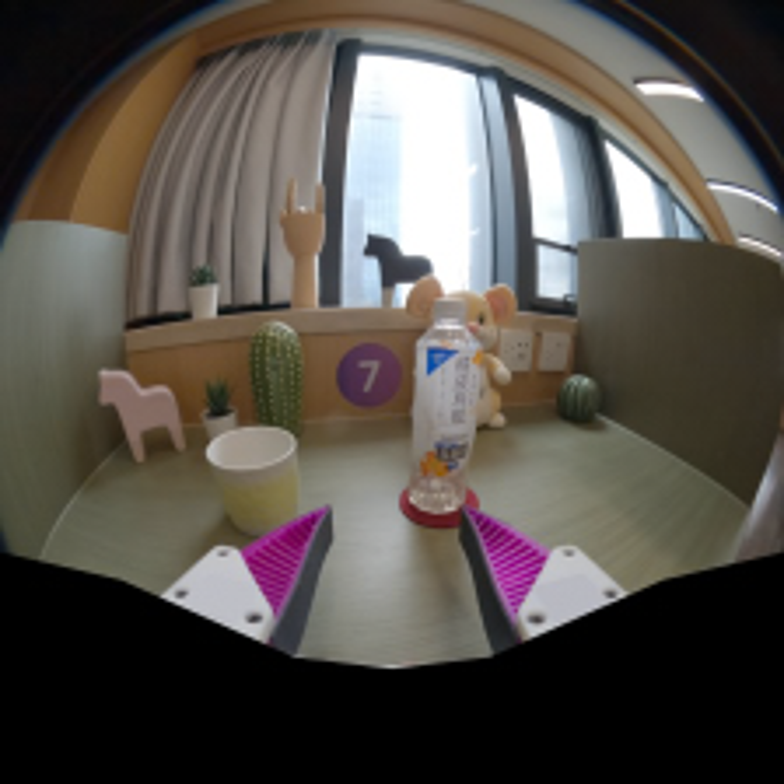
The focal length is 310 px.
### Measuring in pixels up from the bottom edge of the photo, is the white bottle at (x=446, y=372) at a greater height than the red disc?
yes

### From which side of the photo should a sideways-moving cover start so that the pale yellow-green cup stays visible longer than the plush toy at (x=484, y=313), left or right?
right

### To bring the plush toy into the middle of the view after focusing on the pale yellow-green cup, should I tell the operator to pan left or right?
right

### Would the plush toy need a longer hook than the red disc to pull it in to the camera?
yes

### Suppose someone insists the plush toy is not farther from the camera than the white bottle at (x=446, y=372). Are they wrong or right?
wrong

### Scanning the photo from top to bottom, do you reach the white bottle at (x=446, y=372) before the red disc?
yes

